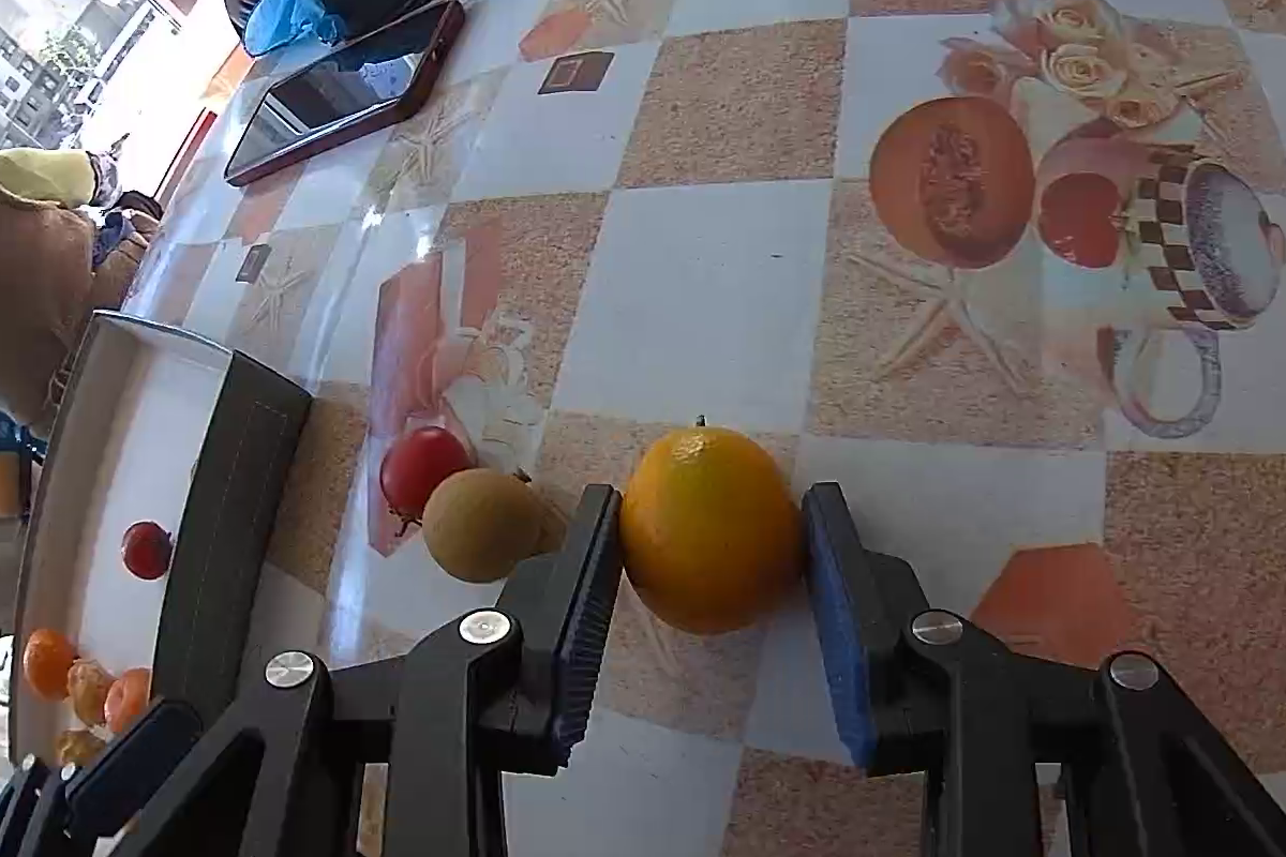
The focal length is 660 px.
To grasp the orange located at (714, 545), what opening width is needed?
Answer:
31 mm
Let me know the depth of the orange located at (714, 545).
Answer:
103 mm
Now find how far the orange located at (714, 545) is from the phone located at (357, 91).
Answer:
274 mm
